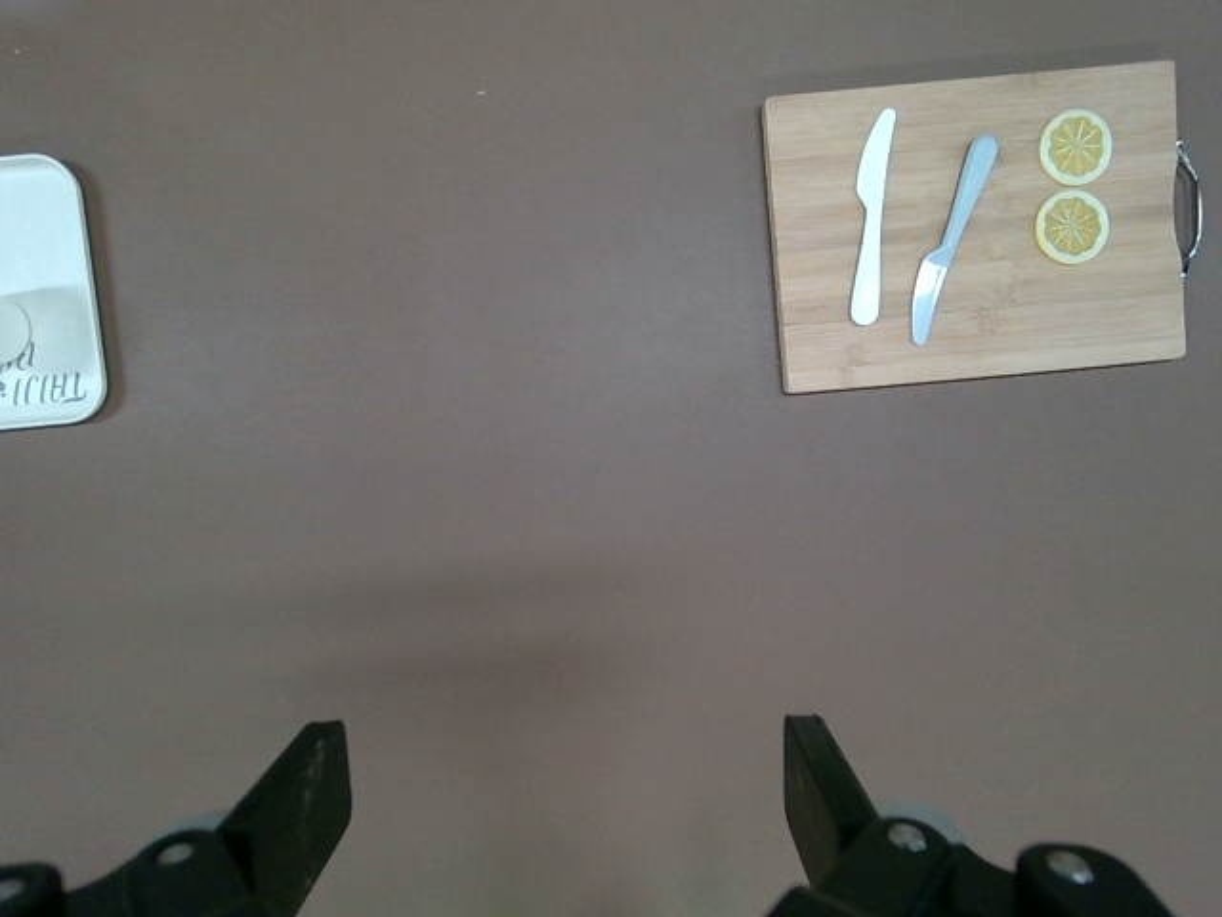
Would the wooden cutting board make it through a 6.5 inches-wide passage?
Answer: No.
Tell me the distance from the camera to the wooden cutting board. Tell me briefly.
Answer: Roughly 23.5 inches.
